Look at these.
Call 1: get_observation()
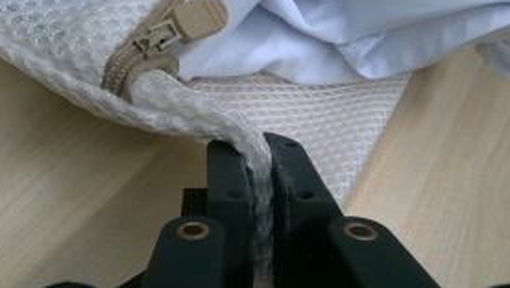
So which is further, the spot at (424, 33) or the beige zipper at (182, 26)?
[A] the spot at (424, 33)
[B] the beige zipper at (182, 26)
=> [A] the spot at (424, 33)
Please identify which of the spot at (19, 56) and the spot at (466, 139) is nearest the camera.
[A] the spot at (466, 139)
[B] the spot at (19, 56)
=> [B] the spot at (19, 56)
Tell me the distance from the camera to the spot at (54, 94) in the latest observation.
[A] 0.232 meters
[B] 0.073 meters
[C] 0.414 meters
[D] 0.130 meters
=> [D] 0.130 meters
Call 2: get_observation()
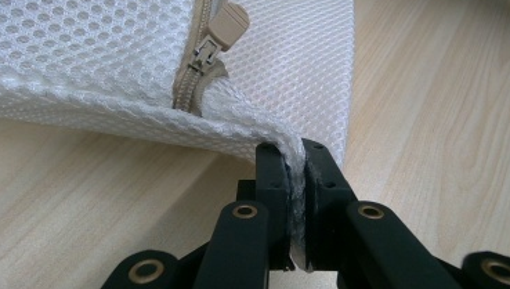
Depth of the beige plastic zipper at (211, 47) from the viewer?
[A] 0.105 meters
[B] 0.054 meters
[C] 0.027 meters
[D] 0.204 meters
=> [A] 0.105 meters
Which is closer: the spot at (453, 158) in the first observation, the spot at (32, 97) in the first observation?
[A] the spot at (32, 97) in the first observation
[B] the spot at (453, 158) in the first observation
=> [A] the spot at (32, 97) in the first observation
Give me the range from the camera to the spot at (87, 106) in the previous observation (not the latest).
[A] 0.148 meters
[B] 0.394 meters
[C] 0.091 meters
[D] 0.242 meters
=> [C] 0.091 meters
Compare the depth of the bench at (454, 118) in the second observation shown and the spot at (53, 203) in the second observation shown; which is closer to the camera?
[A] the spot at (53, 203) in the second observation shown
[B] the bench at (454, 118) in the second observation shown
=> [A] the spot at (53, 203) in the second observation shown
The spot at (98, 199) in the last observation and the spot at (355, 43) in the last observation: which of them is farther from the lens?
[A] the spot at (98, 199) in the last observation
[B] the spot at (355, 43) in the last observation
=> [B] the spot at (355, 43) in the last observation
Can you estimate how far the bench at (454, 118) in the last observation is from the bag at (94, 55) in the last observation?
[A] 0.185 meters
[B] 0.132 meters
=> [A] 0.185 meters
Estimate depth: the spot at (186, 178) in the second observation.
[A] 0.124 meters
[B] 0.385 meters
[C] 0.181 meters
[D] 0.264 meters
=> [A] 0.124 meters
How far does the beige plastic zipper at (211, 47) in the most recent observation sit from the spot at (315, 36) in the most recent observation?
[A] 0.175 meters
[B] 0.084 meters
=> [B] 0.084 meters
